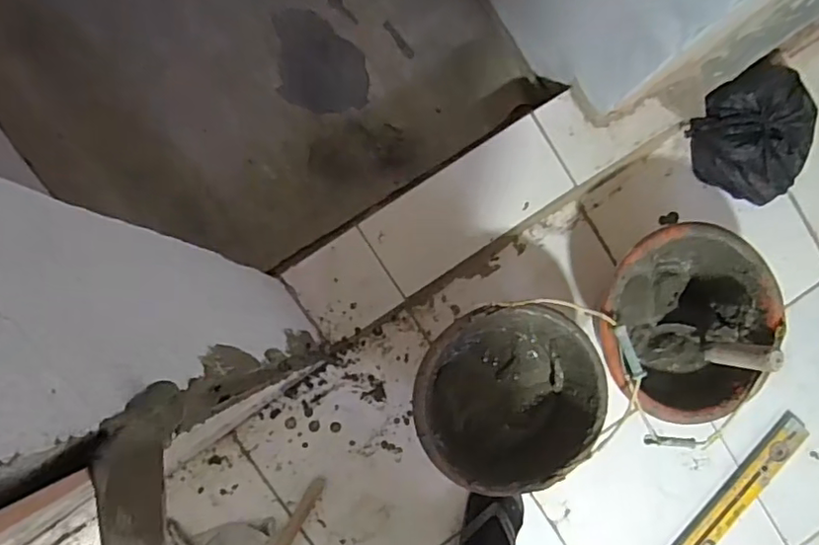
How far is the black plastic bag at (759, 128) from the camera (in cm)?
102.8
